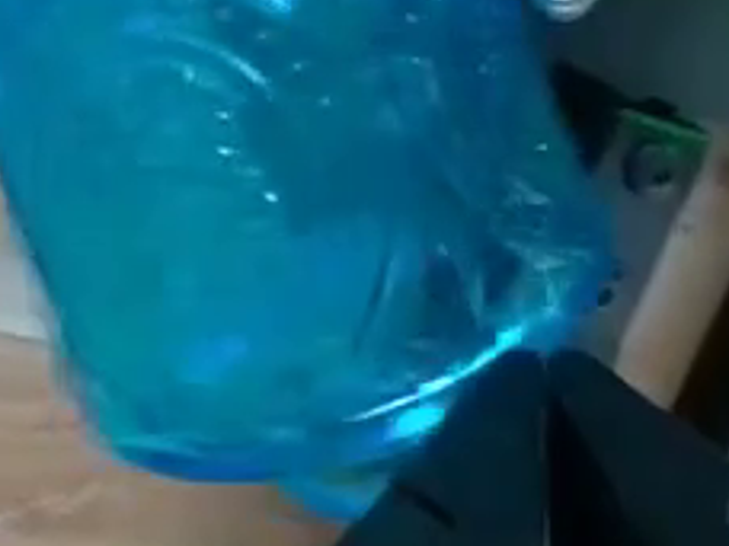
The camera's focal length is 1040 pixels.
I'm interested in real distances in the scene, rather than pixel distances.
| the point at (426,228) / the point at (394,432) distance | 2 centimetres. |
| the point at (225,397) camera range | 12 centimetres. |
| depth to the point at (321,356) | 12 centimetres. |
